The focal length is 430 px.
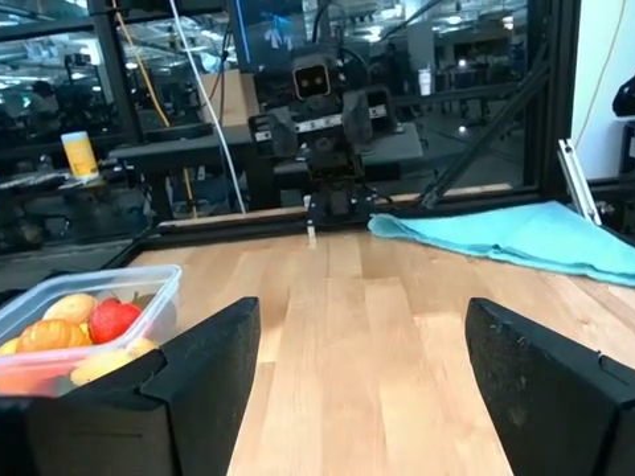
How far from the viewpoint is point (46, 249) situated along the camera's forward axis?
3536 mm

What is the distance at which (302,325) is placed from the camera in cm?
46.5

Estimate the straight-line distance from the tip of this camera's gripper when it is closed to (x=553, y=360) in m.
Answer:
0.047

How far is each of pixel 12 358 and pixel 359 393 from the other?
0.935 feet

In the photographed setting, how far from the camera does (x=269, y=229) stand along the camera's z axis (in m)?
0.757

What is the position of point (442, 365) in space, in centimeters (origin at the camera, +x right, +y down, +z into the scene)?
(11.0, 11.2, 37.2)

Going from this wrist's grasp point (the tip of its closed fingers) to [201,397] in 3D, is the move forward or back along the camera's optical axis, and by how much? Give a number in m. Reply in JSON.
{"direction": "back", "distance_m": 0.040}

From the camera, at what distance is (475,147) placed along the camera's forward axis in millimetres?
682

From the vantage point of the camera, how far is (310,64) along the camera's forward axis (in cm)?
55.0

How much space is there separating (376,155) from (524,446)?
983 mm

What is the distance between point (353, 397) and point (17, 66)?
13.458 ft

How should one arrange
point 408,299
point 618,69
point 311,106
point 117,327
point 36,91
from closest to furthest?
point 117,327, point 408,299, point 311,106, point 618,69, point 36,91

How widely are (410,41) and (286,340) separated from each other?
3.320m

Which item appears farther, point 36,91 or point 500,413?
point 36,91

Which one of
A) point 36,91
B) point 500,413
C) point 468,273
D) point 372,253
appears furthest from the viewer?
point 36,91

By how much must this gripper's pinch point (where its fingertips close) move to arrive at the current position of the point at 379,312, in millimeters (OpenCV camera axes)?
(55, 62, 362)

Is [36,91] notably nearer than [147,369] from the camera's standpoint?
No

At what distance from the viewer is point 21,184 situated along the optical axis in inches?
74.01

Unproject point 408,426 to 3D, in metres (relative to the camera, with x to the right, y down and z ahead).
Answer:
(0.067, 0.140, 0.313)

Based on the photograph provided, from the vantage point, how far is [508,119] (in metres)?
0.670

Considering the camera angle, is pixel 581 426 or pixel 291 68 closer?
pixel 581 426

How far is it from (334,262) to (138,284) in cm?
26.0

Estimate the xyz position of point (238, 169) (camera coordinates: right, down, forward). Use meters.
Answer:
(-0.191, -0.165, 1.047)

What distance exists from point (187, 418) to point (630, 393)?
0.064 metres

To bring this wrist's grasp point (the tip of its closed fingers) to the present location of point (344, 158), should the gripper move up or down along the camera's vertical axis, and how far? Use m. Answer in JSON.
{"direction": "up", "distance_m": 0.149}

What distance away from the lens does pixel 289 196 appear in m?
1.086

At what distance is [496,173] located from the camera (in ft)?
2.653
